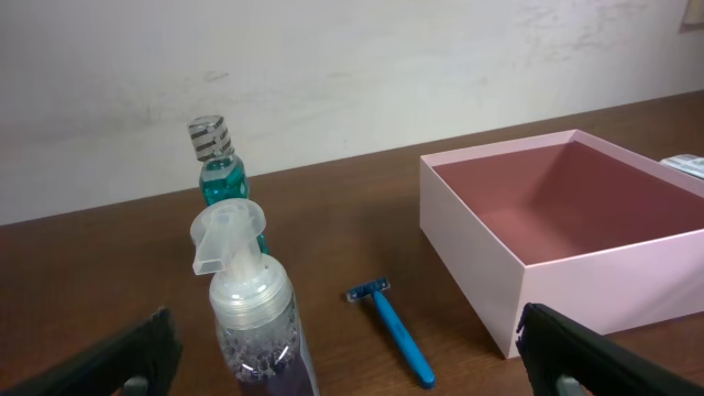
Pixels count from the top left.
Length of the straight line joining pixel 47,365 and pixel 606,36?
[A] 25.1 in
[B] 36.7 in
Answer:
[B]
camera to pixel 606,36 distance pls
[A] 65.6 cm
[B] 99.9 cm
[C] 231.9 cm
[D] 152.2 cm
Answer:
[A]
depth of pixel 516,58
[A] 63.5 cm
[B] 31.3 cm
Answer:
[A]
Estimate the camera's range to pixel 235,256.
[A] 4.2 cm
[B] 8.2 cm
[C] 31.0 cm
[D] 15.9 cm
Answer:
[D]
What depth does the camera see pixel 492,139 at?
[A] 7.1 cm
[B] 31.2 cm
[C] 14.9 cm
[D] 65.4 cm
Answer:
[D]
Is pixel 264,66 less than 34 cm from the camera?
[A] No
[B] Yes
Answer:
[A]
